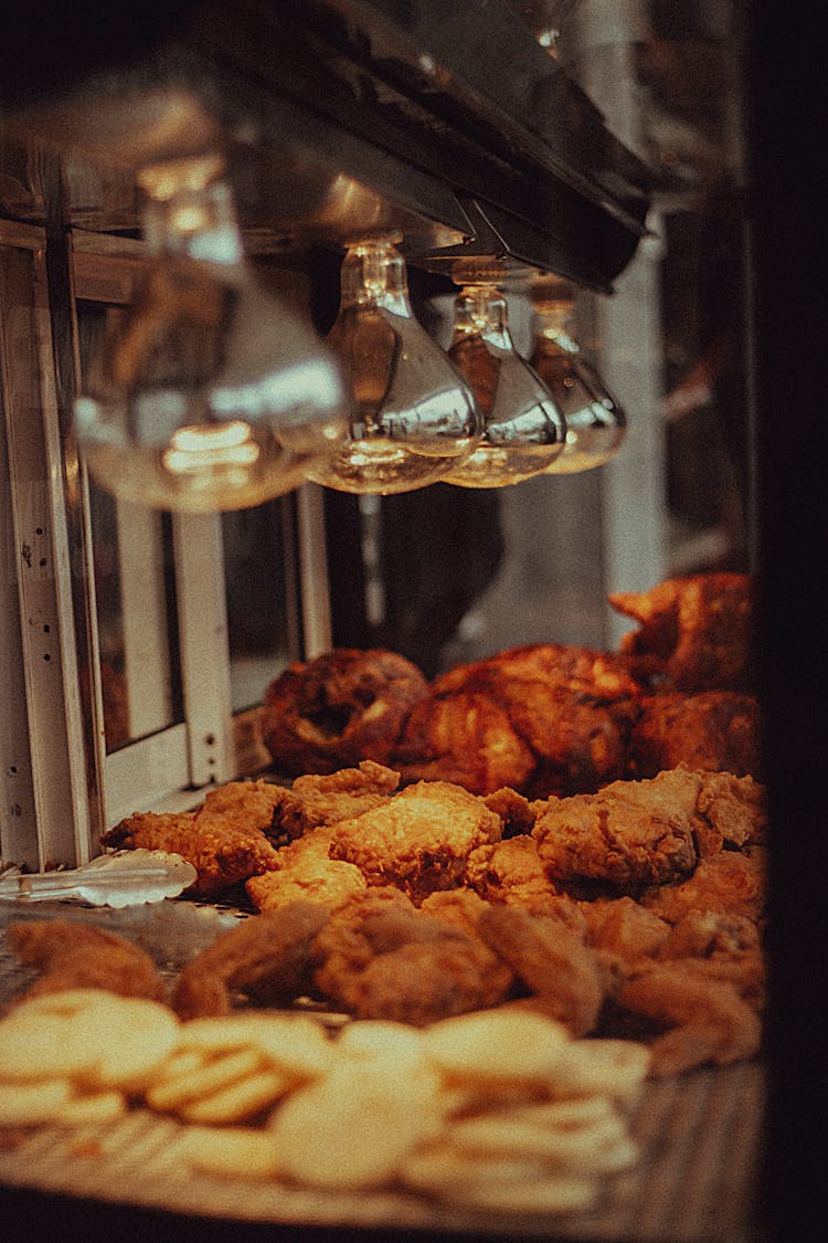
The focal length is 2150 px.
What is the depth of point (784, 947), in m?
0.874
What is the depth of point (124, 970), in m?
1.074
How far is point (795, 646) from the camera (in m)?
0.864
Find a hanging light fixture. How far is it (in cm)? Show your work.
Location: (207, 366)
Endpoints: (189, 159), (219, 507)
Apparent span = √((219 − 189)² + (507 − 159)²) = 349 px
Physical span ≈ 15.0 cm
Depth = focal length × physical span / apparent span = 2150 × 15.0 / 349 = 92.4 cm
